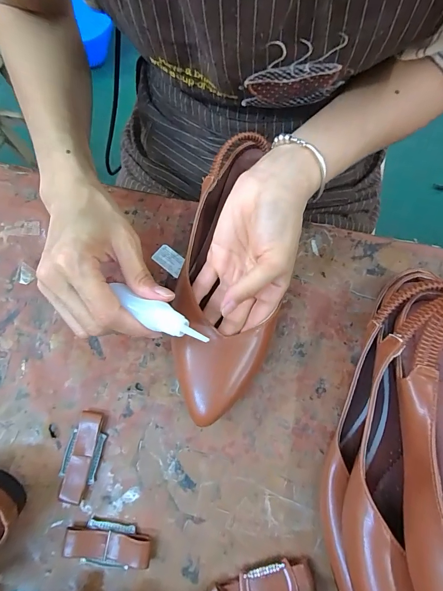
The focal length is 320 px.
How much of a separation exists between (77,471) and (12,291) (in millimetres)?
178

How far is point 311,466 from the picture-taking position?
0.261 m

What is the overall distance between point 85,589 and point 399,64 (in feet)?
1.564

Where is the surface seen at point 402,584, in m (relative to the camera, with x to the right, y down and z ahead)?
(0.103, 0.164, 0.184)

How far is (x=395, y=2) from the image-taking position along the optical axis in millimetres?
189

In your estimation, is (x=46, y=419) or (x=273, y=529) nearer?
(x=273, y=529)

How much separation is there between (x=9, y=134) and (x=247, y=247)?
112.9 cm

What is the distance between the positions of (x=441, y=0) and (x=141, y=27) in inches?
7.70

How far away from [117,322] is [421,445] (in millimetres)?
201

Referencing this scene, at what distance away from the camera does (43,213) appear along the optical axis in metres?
0.334

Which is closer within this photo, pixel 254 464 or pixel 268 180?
pixel 268 180

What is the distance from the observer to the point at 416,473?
7.54 inches

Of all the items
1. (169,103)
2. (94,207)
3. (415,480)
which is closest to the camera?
(415,480)

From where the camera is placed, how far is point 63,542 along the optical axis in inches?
9.84

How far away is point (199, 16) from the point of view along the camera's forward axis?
195 mm

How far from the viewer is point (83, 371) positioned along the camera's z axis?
28.8cm

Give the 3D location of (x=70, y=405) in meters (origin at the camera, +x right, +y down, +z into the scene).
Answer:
(-0.131, 0.095, 0.281)

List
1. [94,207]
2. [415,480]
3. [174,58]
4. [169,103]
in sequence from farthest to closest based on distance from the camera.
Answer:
[169,103] → [174,58] → [94,207] → [415,480]

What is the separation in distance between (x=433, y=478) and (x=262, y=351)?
0.130m

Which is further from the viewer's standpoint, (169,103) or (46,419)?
(169,103)

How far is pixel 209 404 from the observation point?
0.258 metres

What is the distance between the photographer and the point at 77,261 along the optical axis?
7.95 inches

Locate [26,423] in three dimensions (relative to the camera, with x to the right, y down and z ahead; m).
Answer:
(-0.167, 0.109, 0.277)
